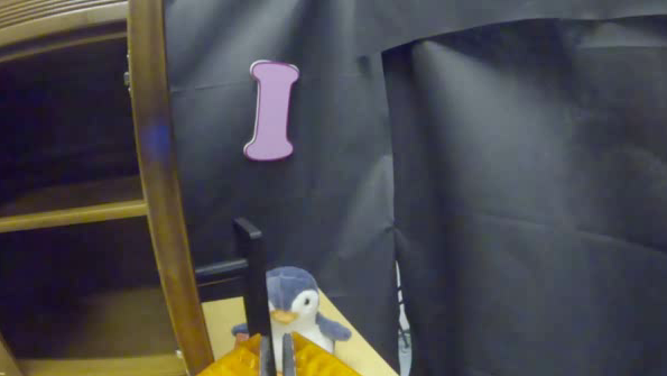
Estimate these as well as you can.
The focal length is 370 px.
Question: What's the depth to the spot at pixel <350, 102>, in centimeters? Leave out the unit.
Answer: 121

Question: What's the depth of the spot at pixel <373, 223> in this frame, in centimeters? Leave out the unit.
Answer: 125

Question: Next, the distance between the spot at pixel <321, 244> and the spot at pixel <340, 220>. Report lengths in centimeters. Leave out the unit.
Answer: 11

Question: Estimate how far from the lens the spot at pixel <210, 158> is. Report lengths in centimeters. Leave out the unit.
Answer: 104

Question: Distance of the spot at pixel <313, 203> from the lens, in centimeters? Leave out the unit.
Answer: 119

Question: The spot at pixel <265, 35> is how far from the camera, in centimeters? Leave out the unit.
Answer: 107

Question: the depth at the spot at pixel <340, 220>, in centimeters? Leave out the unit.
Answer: 123

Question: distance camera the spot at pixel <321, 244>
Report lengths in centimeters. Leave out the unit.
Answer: 121

